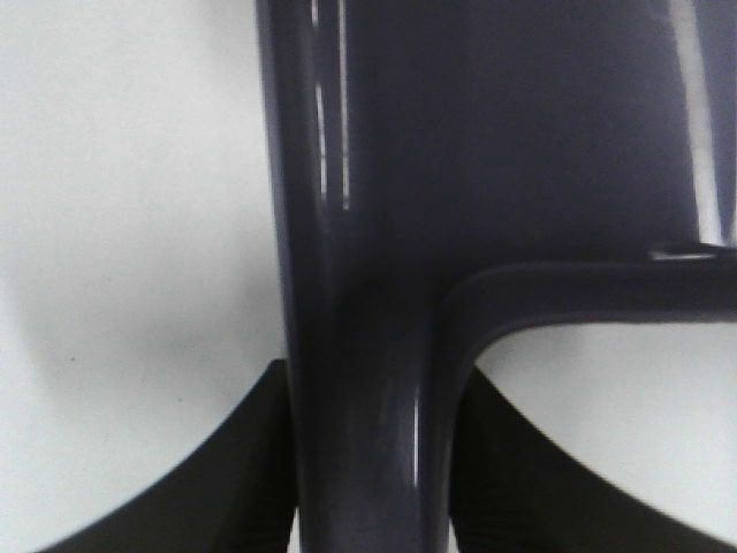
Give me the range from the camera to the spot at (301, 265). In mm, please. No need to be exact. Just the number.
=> 113
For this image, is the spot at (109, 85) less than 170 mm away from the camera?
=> Yes
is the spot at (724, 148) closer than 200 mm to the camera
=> Yes
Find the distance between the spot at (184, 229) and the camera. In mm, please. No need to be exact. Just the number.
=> 115
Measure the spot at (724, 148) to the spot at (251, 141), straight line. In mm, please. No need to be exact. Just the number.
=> 87
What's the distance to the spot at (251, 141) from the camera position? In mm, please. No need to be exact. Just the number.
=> 107
